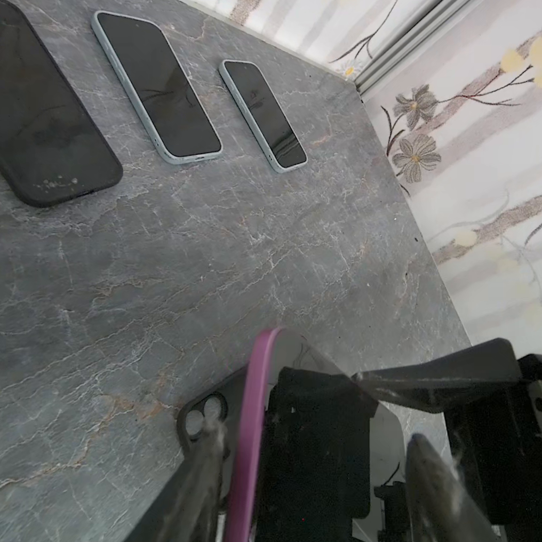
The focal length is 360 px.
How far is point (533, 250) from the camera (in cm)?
70.9
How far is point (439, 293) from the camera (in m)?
0.685
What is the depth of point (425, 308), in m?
0.615
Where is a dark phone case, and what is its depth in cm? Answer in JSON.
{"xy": [28, 196], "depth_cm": 23.1}
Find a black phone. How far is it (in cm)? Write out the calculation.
Position in the image: (245, 80)
Edge pixels: (233, 60), (293, 168)
Size in pixels = sqrt((293 - 233)^2 + (168 - 60)^2) = 124 px
Actual size: about 15.2 cm
Distance from the camera = focal length * actual size / size in pixels = 360 * 15.2 / 124 = 44.1 cm
